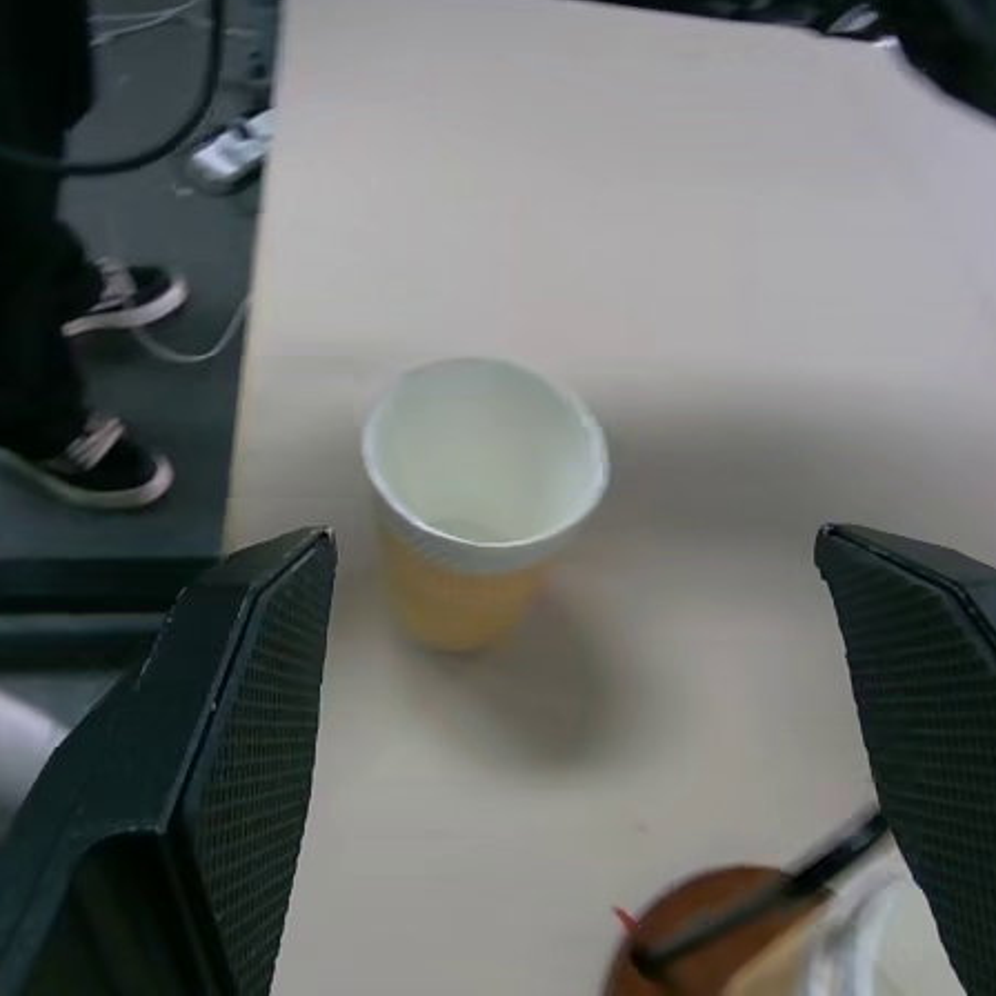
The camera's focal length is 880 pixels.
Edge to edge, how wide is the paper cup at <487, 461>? 68mm.
